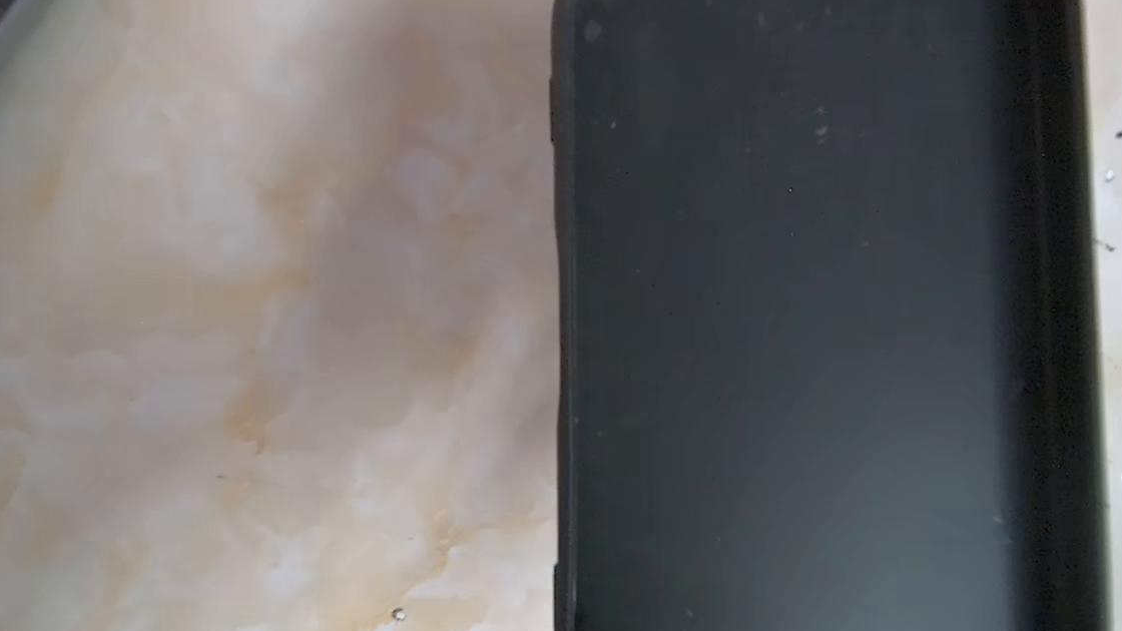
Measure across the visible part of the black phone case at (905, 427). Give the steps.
Real size ~ 7.9 cm
Opposite edges: (560, 438), (1098, 421)
Size in pixels = sqrt((1098 - 560)**2 + (438 - 421)**2) = 538 px
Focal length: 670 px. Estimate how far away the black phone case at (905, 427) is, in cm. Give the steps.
Depth = focal length * real size / size in pixels = 670 * 7.9 / 538 = 9.8 cm
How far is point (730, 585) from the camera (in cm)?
10.1
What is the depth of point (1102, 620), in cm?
9.7
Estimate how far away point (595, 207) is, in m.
0.10
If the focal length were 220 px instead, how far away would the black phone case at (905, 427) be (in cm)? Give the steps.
Depth = focal length * real size / size in pixels = 220 * 7.9 / 538 = 3.2 cm
